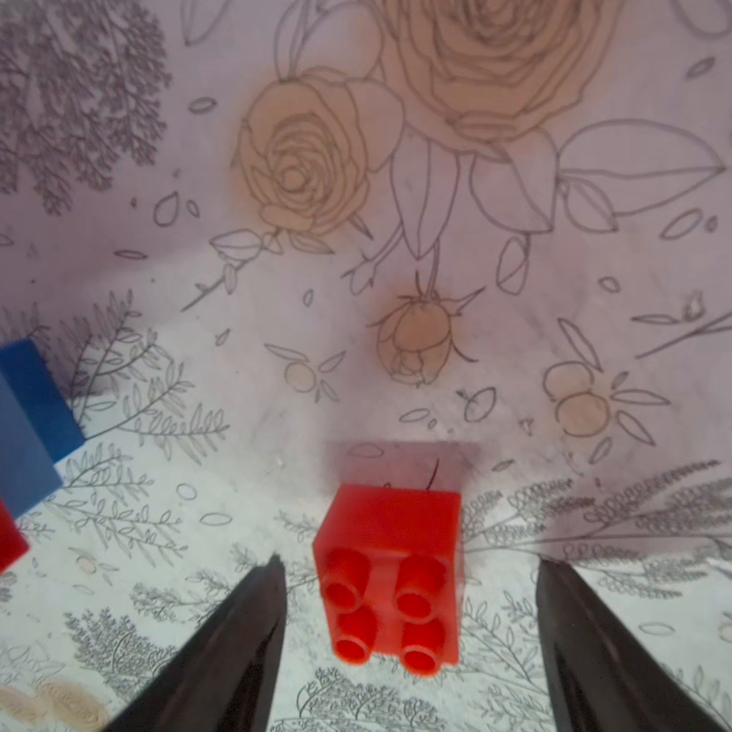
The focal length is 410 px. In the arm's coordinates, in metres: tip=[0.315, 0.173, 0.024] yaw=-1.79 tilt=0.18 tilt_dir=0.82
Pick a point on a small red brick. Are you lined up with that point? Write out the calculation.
Small red brick: at (389, 570)
Spot straight below the gripper: (429, 597)
Gap right in the image ~ -0.008 m
Gap up in the image ~ 0.010 m
Image right, in the arm's axes = (cos(yaw), sin(yaw)) = (cos(-1.79), sin(-1.79)) = (-0.217, -0.976)
Image up, in the arm's axes = (-sin(yaw), cos(yaw)) = (0.976, -0.217)
Move = gap right * image right + gap up * image up = -0.008 * (-0.217, -0.976) + 0.010 * (0.976, -0.217) = (0.011, 0.006) m
Goal = tip + move = (0.315, 0.173) + (0.011, 0.006) = (0.326, 0.179) m
Length of the move = sqrt(0.011**2 + 0.006**2) = 0.013 m
Lined up (within 0.02 m)? 0.013 < 0.02, so yes
